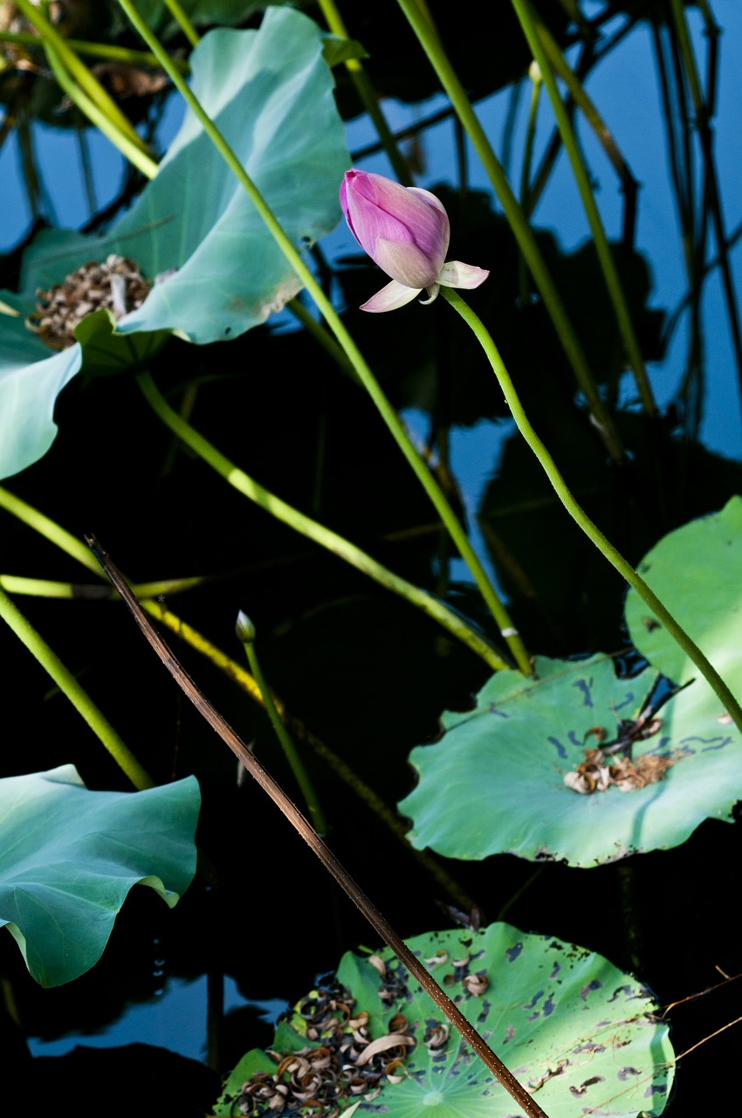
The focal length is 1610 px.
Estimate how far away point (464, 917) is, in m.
1.282
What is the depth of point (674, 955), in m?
1.224
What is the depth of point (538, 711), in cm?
134.8
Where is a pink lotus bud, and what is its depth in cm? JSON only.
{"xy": [402, 238], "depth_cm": 99.3}
